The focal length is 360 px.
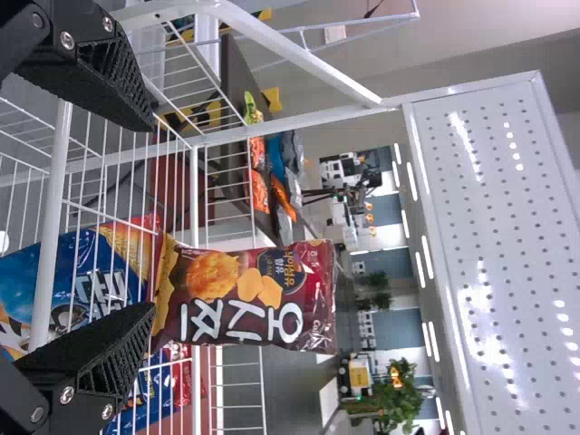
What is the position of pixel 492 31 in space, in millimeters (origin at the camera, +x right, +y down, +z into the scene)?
(1018, -947, 1814)

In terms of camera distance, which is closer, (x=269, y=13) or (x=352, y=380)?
(x=269, y=13)

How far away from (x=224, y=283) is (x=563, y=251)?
41.1 centimetres

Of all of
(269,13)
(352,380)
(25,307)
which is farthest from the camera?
(352,380)

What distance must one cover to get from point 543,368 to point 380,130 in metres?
2.158

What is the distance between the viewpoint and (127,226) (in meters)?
0.447

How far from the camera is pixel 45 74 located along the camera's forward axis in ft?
0.363

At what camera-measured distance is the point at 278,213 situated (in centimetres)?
168.1

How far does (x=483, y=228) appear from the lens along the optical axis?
17.73 inches

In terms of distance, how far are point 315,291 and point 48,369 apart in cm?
39.9

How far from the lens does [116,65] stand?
0.120 m

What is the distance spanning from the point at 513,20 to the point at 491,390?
2.034 m

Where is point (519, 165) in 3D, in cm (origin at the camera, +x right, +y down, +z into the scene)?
(29.5, -6.6, 46.3)

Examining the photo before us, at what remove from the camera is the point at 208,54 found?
201.1 centimetres

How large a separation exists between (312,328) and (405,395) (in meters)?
7.269

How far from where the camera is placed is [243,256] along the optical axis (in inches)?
18.08

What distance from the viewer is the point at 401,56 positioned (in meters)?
1.933

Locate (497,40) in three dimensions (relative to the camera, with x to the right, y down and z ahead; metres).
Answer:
(1.035, -0.891, 1.795)

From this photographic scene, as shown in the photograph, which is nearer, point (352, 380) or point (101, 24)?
point (101, 24)

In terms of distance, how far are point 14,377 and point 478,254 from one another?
0.467m

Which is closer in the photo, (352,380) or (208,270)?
(208,270)

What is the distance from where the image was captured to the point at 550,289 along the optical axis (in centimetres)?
41.6

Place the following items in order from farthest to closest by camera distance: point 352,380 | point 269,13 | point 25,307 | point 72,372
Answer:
1. point 352,380
2. point 269,13
3. point 25,307
4. point 72,372
